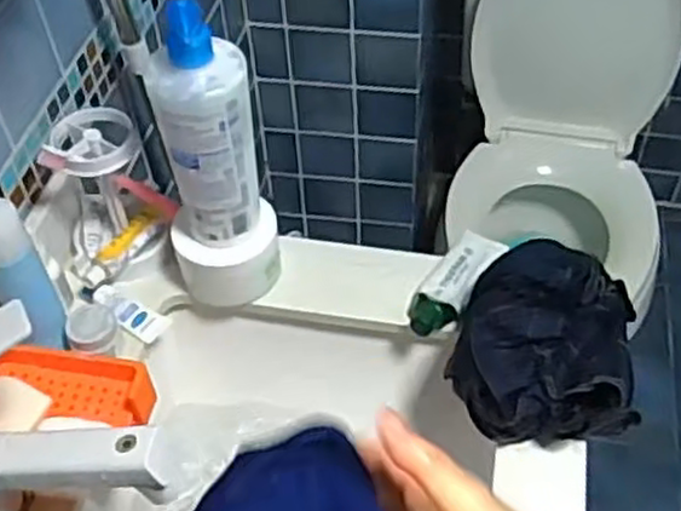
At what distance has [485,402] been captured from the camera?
0.603m

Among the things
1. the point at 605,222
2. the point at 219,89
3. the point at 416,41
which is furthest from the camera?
the point at 605,222

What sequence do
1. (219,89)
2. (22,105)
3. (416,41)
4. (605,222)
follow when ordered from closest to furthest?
(219,89) < (22,105) < (416,41) < (605,222)

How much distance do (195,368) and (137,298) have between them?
4.98 inches

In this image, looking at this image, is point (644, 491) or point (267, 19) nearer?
point (267, 19)

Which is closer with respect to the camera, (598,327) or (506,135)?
(598,327)

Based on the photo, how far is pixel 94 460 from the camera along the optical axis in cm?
48.9

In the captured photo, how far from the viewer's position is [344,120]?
4.541 ft

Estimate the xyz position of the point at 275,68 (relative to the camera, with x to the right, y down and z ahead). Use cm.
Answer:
(-10.2, -29.3, 133.1)

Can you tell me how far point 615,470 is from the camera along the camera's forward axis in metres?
1.500

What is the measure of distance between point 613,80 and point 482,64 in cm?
22.5

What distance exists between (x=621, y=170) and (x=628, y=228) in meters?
0.115

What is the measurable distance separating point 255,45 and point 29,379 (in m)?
0.772

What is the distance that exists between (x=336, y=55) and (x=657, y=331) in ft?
2.902

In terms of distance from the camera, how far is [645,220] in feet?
4.575

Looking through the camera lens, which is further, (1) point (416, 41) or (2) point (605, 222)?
(2) point (605, 222)

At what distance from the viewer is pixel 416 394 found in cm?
74.3

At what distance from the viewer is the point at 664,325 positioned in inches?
67.12

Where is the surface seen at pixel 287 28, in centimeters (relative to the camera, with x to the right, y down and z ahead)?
(-7.9, -33.8, 126.5)

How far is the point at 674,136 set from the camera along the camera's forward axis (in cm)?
180.0

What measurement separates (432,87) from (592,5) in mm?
511

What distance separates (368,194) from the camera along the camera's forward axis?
4.933 feet

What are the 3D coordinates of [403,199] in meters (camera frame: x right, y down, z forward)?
(0.111, -0.099, 1.484)
